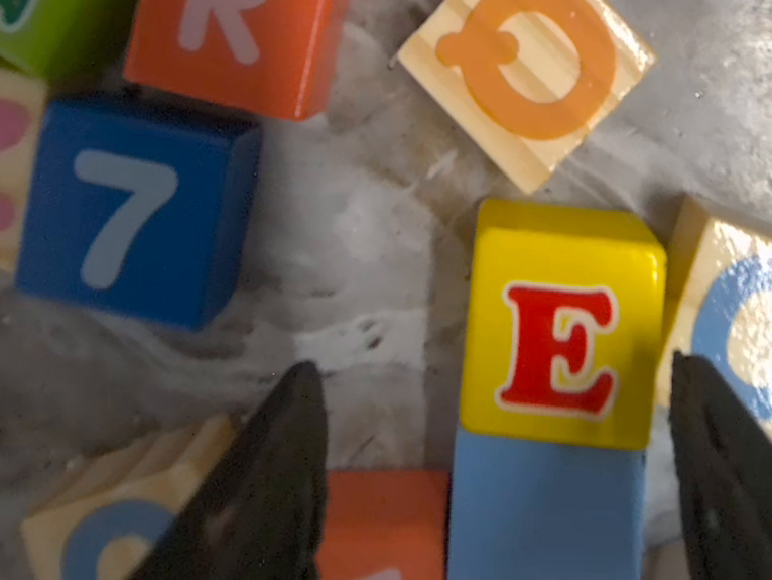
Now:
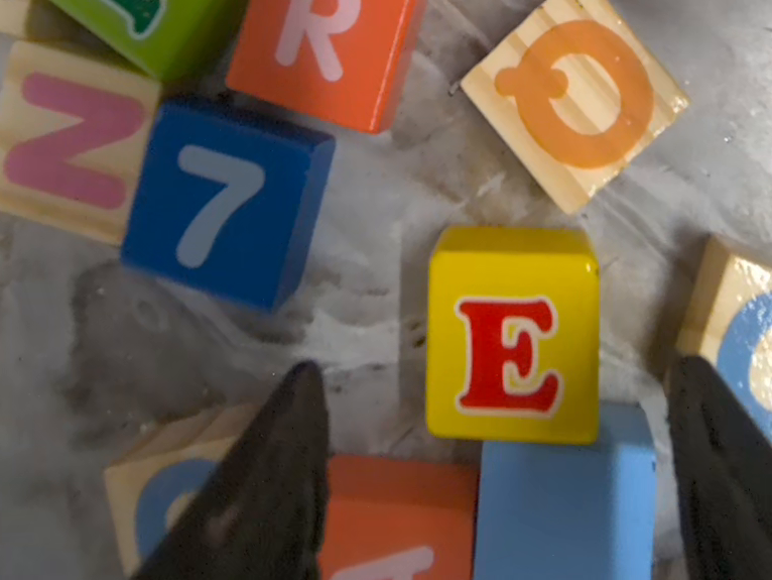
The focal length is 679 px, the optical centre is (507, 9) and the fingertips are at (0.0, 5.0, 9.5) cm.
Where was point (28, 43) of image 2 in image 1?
out of view
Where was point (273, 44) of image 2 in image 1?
[175, 27]
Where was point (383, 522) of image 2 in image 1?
[345, 542]
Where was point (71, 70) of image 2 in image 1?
out of view
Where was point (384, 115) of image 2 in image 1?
[312, 98]
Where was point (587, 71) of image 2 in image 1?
[539, 30]
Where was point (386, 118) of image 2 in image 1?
[315, 101]
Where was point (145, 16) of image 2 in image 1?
[16, 4]
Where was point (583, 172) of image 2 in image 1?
[541, 145]
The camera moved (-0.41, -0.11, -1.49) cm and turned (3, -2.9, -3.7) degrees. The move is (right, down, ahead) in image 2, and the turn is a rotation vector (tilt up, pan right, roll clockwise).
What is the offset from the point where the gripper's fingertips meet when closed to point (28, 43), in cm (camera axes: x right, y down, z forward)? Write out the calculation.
Match in image 1: out of view, so can't triangulate
Estimated depth ≈ 12.6 cm
Right of the camera = (x - centre x) * depth / focal length = (28 - 507) * 12.6 / 679 = -8.9 cm
Down from the camera = (y - centre y) * depth / focal length = (43 - 9) * 12.6 / 679 = 0.6 cm
From the fingertips = (right, down, depth) - fingertips = (-8.9, 0.6, 12.6) - (0.0, 5.0, 9.5) = (-8.9, -4.4, 3.1) cm
Between the fingers? no
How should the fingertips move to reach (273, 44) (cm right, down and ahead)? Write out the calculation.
Match in image 1: (175, 27)
Lens distortion: small
Corrected for the turn = (175, 27) rotated by (-3, 2.9, 3.7) degrees = (214, 42)
Shift in x = 214 - 273 = -59 px
Pixels from centre = 214 - 507 = -293 px
Depth = (focal length * move right - pixels from centre * move ahead) / shift = (679 * (-0.41) - (-293) * (-1.49)) / (-59) = (-278.39 - 436.57) / (-59) = -714.96 / (-59) = 12.1 cm
Right of the camera = (x - centre x) * depth / focal length = (273 - 507) * 12.1 / 679 = -4.2 cm
Down from the camera = (y - centre y) * depth / focal length = (44 - 9) * 12.1 / 679 = 0.6 cm
From the fingertips = (right, down, depth) - fingertips = (-4.2, 0.6, 12.1) - (0.0, 5.0, 9.5) = (-4.2, -4.4, 2.6) cm
Between the fingers? no
